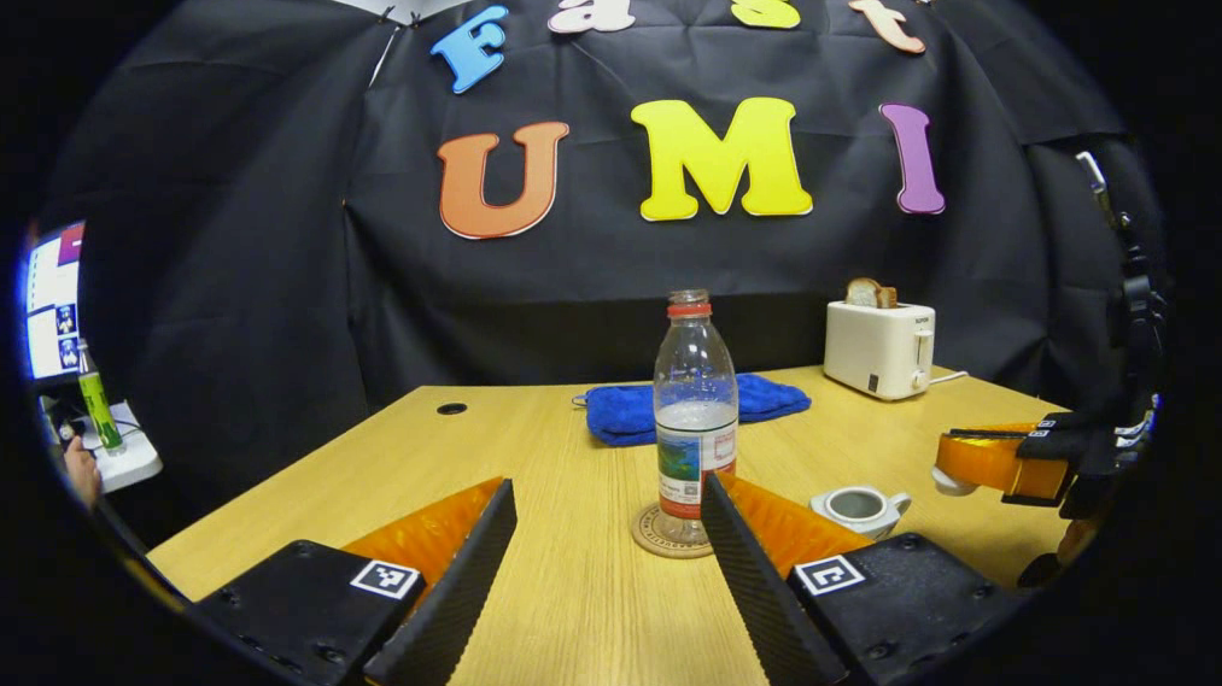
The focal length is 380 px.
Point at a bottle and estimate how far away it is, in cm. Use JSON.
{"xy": [694, 367], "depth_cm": 23.9}
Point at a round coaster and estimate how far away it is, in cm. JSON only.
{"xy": [678, 550], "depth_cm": 23.7}
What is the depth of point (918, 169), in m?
0.562
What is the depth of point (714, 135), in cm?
65.4
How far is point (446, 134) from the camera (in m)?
0.684
